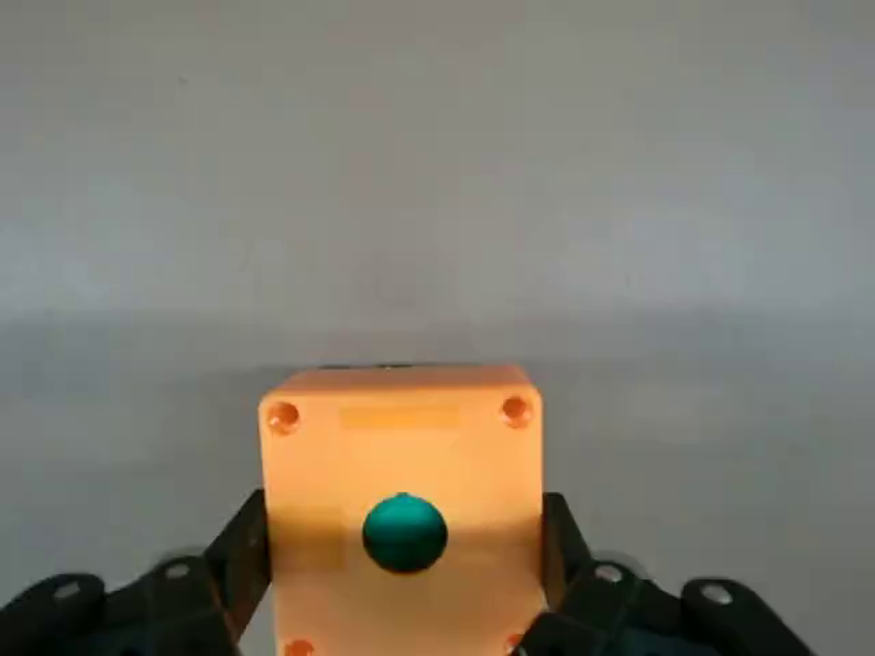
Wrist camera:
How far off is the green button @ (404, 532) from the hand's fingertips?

0.016 m

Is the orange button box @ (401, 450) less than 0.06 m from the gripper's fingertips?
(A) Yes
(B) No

A

